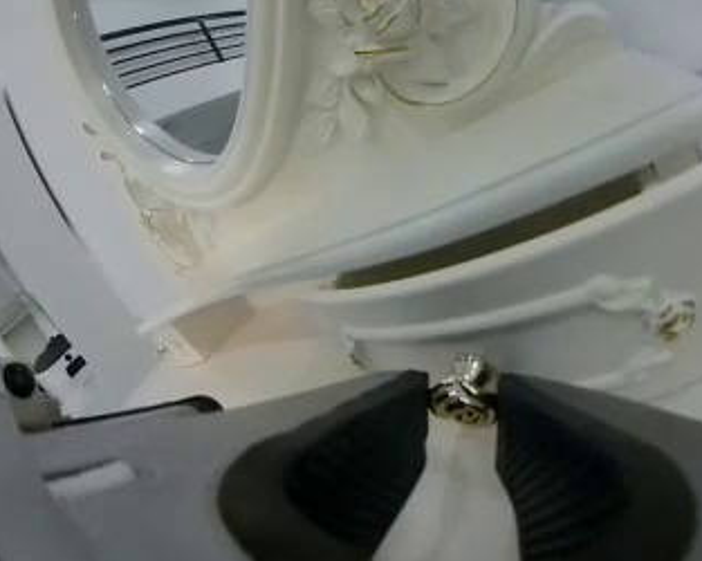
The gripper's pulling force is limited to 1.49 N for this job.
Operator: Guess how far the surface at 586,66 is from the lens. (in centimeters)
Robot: 13.5
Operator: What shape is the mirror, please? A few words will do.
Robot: Oval, as far as visible
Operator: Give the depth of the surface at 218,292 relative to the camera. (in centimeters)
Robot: 29.3
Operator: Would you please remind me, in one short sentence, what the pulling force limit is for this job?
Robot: The pulling force limit is 1.49 N.
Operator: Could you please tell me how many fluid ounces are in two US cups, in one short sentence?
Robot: There are 16 US fluid ounces in two US cups.
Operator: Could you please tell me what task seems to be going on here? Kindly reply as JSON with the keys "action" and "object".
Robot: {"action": "opening or closing", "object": "drawer"}
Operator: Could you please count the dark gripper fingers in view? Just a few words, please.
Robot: Two gripper fingers
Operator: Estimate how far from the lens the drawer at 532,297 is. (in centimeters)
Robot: 9.8
